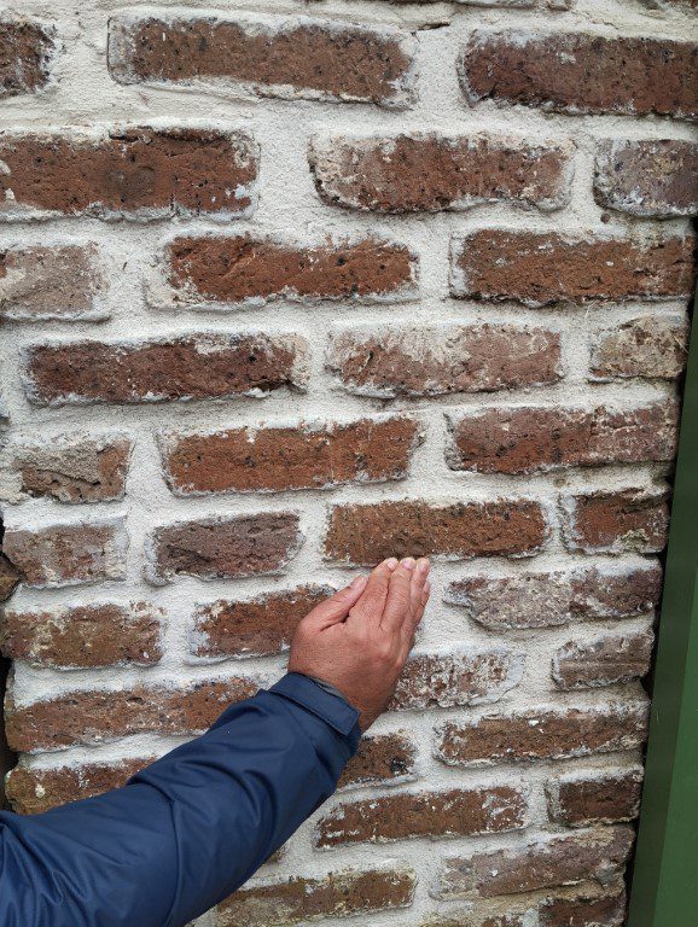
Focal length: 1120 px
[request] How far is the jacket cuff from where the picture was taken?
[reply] Looks like 95.2 cm.
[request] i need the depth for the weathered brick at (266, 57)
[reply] It's 91.6 cm away.
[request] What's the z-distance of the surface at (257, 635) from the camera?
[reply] Somewhere near 103.0 cm.
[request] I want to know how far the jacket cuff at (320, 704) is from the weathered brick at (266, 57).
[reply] About 54.1 cm, straight-line.
